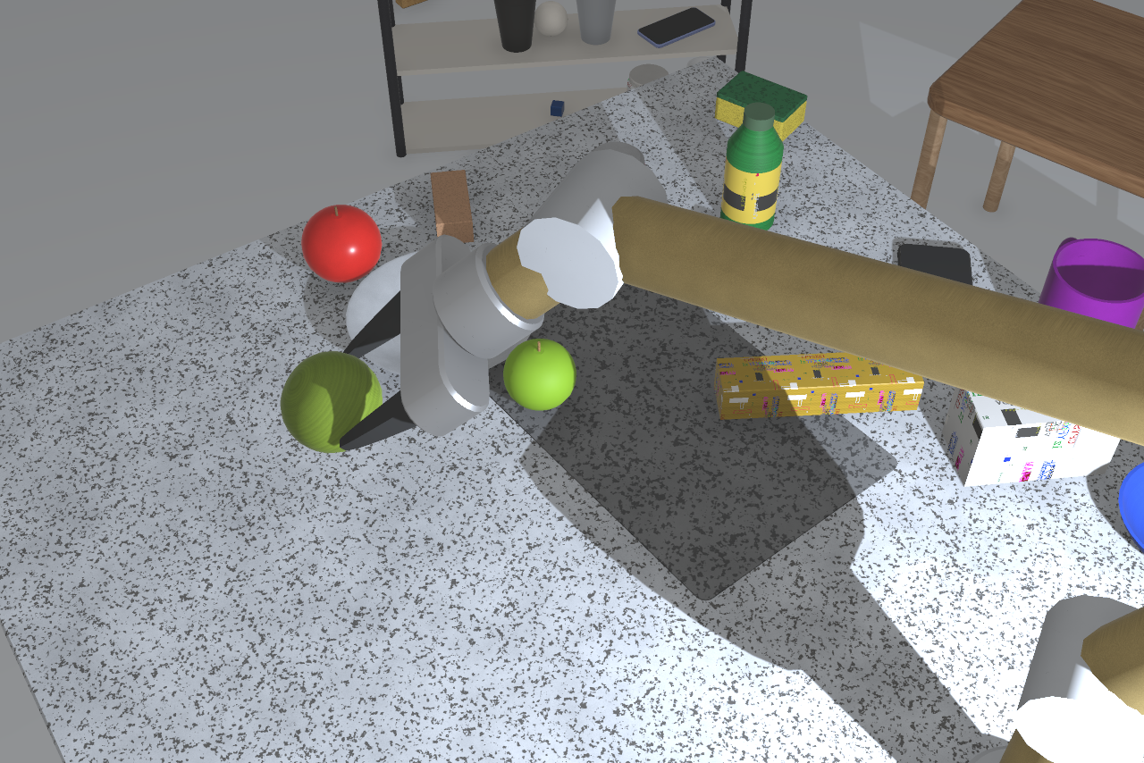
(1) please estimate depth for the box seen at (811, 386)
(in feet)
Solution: 3.8
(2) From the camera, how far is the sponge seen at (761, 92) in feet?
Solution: 4.8
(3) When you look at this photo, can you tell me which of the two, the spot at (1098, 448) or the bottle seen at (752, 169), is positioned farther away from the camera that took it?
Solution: bottle seen at (752, 169)
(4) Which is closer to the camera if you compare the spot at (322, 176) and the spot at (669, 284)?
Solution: spot at (669, 284)
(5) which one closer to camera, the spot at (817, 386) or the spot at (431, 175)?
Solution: spot at (817, 386)
